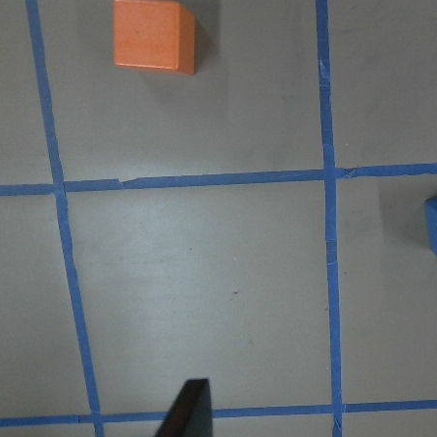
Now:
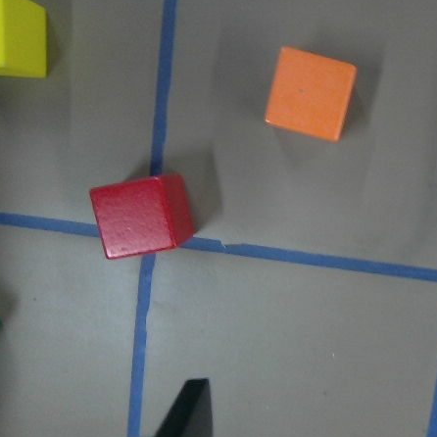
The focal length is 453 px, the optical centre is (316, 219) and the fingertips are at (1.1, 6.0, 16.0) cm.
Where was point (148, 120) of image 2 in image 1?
[32, 86]
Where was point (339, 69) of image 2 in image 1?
[166, 7]
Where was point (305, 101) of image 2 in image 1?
[143, 40]
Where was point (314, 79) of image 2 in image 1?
[146, 20]
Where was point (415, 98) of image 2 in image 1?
[255, 23]
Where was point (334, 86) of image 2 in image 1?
[164, 22]
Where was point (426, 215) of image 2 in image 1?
[286, 124]
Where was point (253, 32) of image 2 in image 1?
out of view
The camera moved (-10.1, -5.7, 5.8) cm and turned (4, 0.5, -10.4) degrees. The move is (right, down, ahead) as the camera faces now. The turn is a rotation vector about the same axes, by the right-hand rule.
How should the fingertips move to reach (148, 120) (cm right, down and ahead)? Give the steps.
Match in image 1: (32, 86)
Lens distortion: small
Without the rotation = (32, 86) rotated by (-4, -0.5, 10.4) degrees = (58, 71)
Disparity in x = 58 − 148 = -90 px
Pixels from centre = 58 − 316 = -258 px
Depth = (focal length × move right − pixels from centre × move ahead) / disparity = (453 × (-10.1) − (-258) × 5.8) / (-90) = (-4575.3 − (-1496.4)) / (-90) = -3078.9 / (-90) = 34.2 cm
Right of the camera = (x − centre x) × depth / focal length = (148 − 316) × 34.2 / 453 = -12.7 cm
Down from the camera = (y − centre y) × depth / focal length = (120 − 219) × 34.2 / 453 = -7.5 cm
From the fingertips = (right, down, depth) − fingertips = (-12.7, -7.5, 34.2) − (1.1, 6.0, 16.0) = (-13.8, -13.5, 18.2) cm
Would the fingertips close on that exact spot? no
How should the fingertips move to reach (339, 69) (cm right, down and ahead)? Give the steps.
Match in image 1: (166, 7)
Lens distortion: small
Without the rotation = (166, 7) rotated by (-4, -0.5, 10.4) degrees = (203, 21)
Disparity in x = 203 − 339 = -136 px
Pixels from centre = 203 − 316 = -113 px
Depth = (focal length × move right − pixels from centre × move ahead) / disparity = (453 × (-10.1) − (-113) × 5.8) / (-136) = (-4575.3 − (-655.4)) / (-136) = -3919.9 / (-136) = 28.8 cm
Right of the camera = (x − centre x) × depth / focal length = (339 − 316) × 28.8 / 453 = 1.5 cm
Down from the camera = (y − centre y) × depth / focal length = (69 − 219) × 28.8 / 453 = -9.5 cm
From the fingertips = (right, down, depth) − fingertips = (1.5, -9.5, 28.8) − (1.1, 6.0, 16.0) = (0.4, -15.5, 12.8) cm
Would the fingertips close on that exact spot? no
